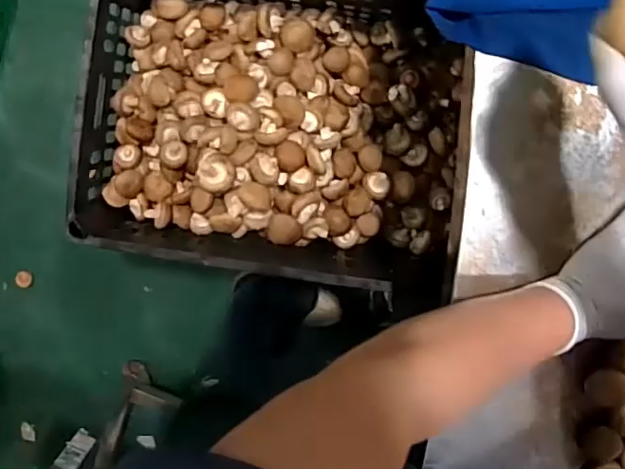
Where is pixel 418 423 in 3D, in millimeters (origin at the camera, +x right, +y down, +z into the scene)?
(52, 93, 274)

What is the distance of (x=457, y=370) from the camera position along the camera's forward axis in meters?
0.292

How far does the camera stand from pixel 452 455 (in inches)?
19.13

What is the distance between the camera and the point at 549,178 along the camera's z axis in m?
0.438

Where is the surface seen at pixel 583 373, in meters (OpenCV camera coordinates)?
(0.245, 0.129, 0.478)

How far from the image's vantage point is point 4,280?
1304mm

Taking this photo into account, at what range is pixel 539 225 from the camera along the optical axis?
0.449 meters

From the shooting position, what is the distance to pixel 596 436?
472 mm

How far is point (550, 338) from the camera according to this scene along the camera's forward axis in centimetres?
37.8

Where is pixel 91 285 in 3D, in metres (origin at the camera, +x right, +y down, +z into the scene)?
(-0.534, 0.131, 1.345)

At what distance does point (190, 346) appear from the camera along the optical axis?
130.0 cm

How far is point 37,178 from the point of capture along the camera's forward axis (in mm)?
1297
